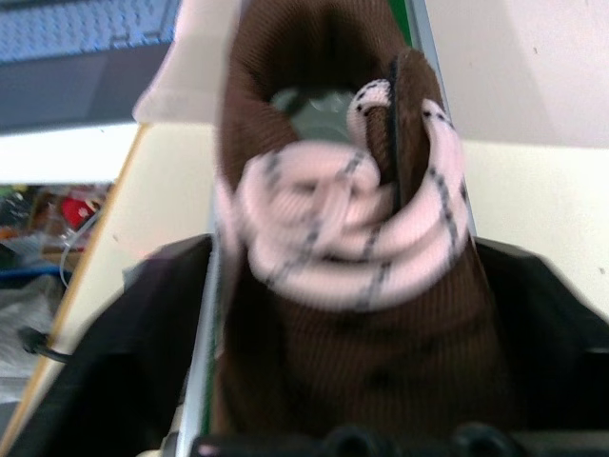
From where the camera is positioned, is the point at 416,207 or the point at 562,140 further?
the point at 562,140

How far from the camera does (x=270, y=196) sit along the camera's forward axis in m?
0.077

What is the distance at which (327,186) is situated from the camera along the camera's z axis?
0.075 m

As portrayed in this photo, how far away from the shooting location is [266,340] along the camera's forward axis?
82mm

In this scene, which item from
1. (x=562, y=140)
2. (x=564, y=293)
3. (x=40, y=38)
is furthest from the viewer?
(x=40, y=38)

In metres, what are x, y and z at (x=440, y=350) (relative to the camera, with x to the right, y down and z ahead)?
(0.027, 0.024, 0.074)

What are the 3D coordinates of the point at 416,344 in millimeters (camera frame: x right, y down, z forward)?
(22, 23, 74)

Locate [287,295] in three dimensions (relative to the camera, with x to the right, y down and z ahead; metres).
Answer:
(-0.003, 0.014, 0.078)

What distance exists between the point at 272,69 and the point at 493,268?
0.260 ft

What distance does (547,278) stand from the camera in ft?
0.236

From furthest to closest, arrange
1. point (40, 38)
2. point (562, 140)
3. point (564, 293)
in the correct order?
point (40, 38) > point (562, 140) > point (564, 293)

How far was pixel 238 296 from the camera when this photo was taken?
0.279 ft

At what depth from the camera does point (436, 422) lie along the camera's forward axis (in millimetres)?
72

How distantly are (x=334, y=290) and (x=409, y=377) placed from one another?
0.024m

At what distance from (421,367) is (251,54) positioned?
90mm

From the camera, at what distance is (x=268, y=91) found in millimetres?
108

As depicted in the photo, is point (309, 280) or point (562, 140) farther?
point (562, 140)

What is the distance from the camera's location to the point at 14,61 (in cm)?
47.5

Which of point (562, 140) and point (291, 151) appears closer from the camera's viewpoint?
point (291, 151)

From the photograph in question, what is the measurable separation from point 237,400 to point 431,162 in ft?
0.208

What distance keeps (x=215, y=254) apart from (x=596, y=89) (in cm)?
27.6

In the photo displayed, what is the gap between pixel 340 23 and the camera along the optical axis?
4.03 inches

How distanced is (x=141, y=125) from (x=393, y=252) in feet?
0.840
